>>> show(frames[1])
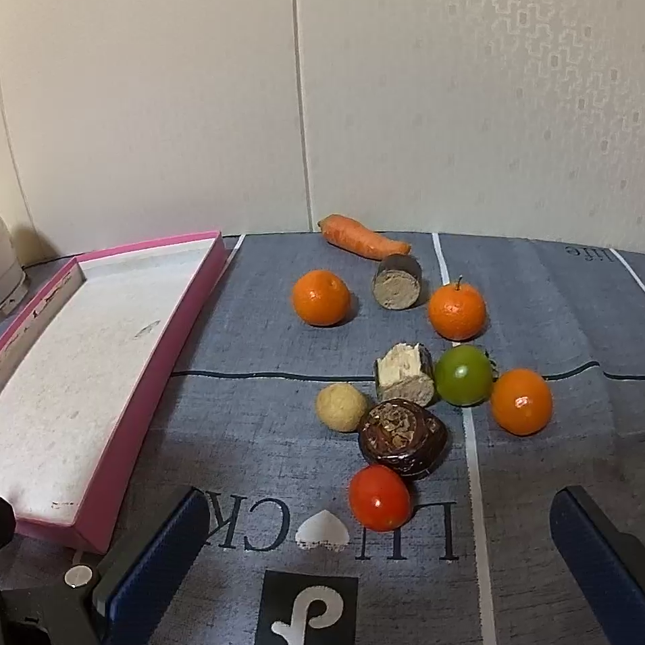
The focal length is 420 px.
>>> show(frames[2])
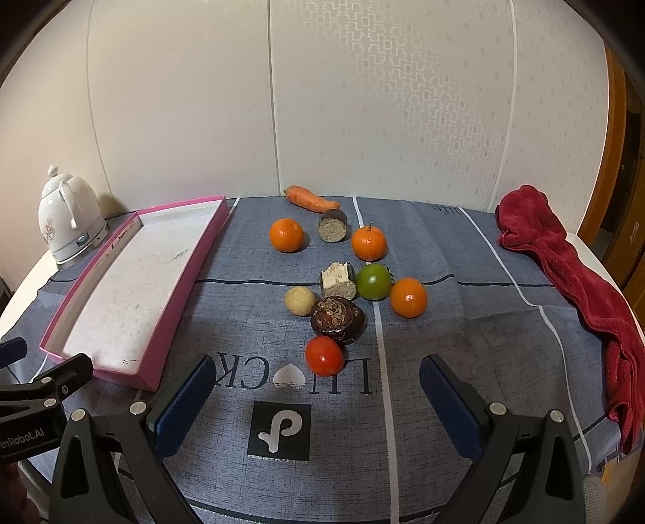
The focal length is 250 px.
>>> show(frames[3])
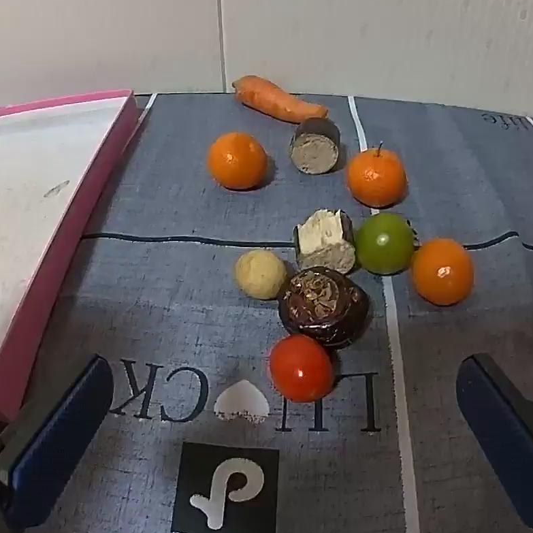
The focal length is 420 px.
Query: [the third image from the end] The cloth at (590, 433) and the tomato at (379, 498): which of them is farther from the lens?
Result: the cloth
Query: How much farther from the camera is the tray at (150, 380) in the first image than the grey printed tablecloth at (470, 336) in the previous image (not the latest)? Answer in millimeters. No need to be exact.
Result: 32 millimetres
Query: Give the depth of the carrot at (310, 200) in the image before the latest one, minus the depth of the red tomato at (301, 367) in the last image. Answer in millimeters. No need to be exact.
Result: 185 millimetres
